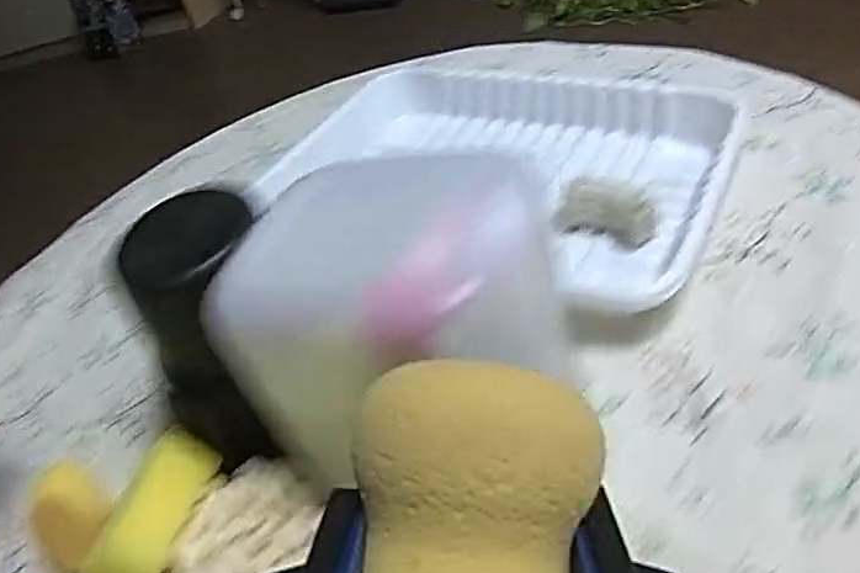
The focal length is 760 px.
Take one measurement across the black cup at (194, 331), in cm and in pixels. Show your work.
Physical span ≈ 10.7 cm
Opposite edges: (179, 194), (207, 447)
Span in pixels = √((207 − 179)² + (447 − 194)²) = 255 px
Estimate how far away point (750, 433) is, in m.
0.295
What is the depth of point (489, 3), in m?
1.895
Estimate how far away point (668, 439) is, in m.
0.303
